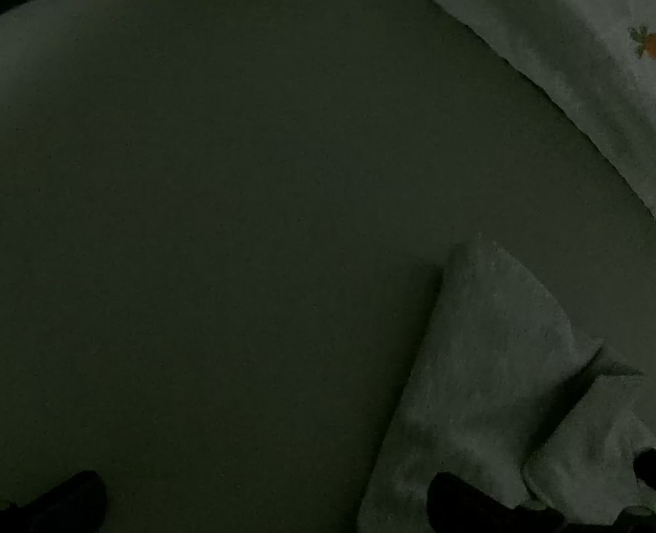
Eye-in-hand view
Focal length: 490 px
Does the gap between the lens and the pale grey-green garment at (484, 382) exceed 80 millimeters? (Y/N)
Y
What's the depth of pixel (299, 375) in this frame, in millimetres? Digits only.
184
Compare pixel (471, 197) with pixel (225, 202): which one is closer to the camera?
pixel (225, 202)
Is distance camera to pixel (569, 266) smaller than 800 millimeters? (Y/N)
Y
